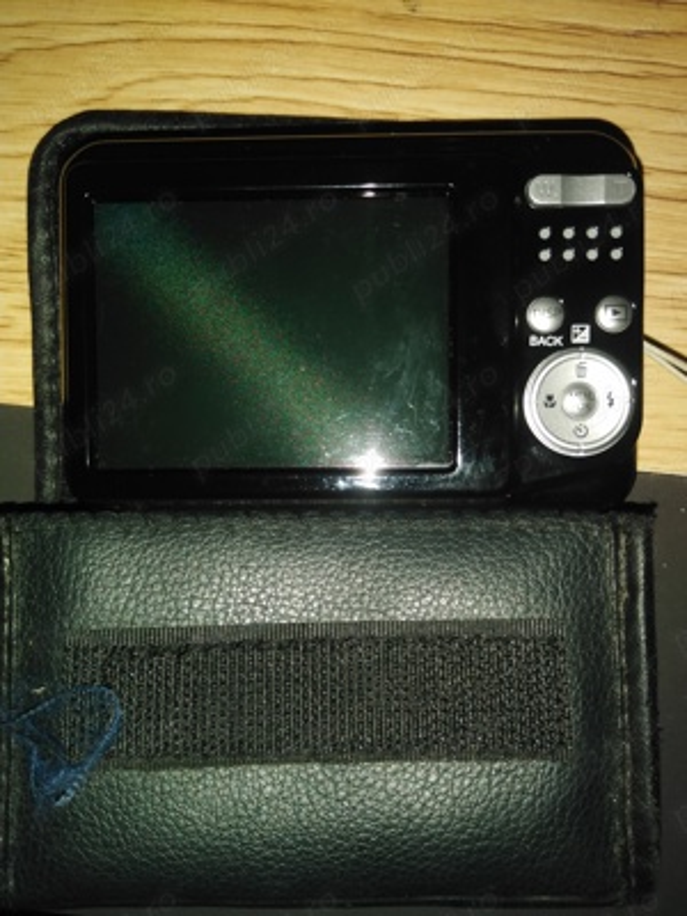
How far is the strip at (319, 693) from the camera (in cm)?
10.8
